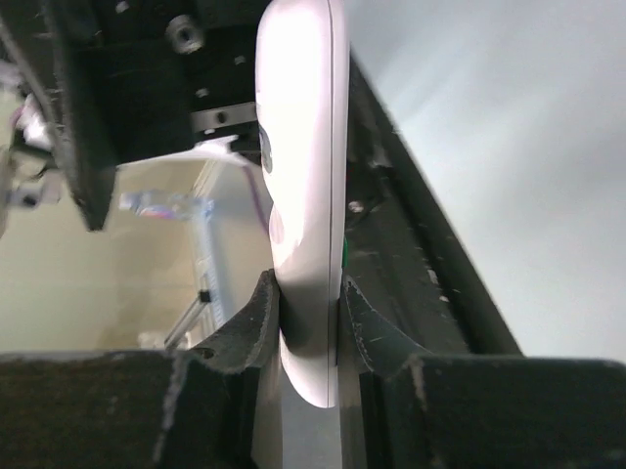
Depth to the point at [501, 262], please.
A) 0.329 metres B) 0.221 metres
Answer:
A
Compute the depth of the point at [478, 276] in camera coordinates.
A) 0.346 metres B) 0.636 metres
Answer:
A
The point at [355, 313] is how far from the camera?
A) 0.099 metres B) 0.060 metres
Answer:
A
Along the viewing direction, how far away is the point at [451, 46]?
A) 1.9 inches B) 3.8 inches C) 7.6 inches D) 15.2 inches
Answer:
D
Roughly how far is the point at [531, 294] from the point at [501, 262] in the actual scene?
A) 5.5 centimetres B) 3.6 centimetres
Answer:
B
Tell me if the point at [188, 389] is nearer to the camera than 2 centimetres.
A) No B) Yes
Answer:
A
